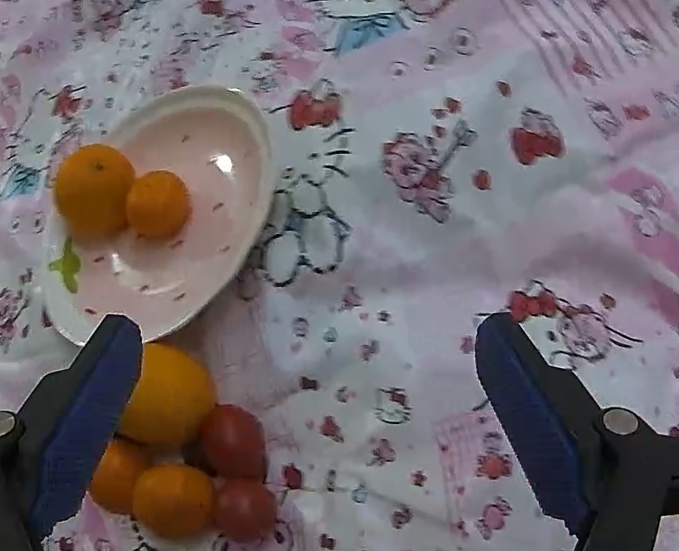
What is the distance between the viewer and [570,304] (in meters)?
0.217

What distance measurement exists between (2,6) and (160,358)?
545 mm

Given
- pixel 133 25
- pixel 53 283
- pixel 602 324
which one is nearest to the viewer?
pixel 602 324

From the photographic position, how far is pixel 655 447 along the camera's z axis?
0.232 ft

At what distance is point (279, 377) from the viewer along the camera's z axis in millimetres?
253

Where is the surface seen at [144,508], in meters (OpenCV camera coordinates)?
(-0.092, 0.119, 0.218)

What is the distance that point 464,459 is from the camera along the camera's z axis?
0.662 feet

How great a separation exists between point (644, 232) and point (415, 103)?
0.143 m

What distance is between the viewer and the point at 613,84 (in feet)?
0.749

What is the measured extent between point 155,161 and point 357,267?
0.625ft

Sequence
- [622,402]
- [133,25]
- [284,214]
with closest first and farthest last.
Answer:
[622,402], [284,214], [133,25]

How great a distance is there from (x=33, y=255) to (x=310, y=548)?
0.970 ft

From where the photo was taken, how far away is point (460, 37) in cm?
27.5

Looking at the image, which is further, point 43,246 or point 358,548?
point 43,246

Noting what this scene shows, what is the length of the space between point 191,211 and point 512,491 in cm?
25.4

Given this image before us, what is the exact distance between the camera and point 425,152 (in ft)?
0.844

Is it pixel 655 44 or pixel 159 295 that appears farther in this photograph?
pixel 159 295

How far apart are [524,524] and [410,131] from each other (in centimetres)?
20.3

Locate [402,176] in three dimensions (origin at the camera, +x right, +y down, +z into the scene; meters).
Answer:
(0.033, -0.051, 0.260)

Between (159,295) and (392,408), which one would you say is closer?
(392,408)

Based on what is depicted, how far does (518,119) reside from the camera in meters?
0.246

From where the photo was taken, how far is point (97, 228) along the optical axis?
0.322 m

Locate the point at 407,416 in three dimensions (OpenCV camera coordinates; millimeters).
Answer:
(31, 64, 221)
